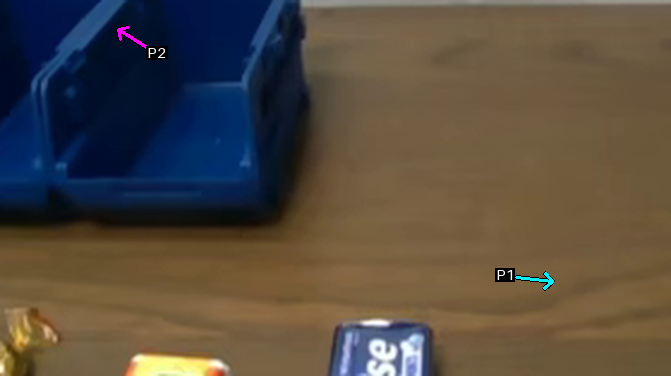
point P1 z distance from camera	34.9 centimeters
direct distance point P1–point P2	26.6 centimeters
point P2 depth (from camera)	44.0 centimeters
